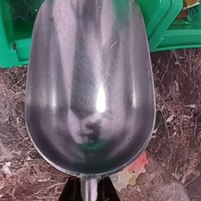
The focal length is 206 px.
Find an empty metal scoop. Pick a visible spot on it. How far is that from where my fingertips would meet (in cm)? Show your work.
Where the fingertips would meet: pixel (88, 185), depth ≈ 9.4 cm
Empty metal scoop: pixel (88, 87), depth ≈ 9.4 cm
Ahead = object depth − fingertip depth = 9.4 − 9.4 = 0.0 cm
Right of the fingertips ≈ 0.0 cm
Down from the fingertips ≈ -4.9 cm
Distance = √(ahead² + right² + down²) = √(0.0² + 0.0² + (-4.9)²) = 4.9 cm
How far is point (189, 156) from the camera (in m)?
0.30
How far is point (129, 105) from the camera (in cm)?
9.5
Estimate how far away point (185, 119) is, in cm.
27.5
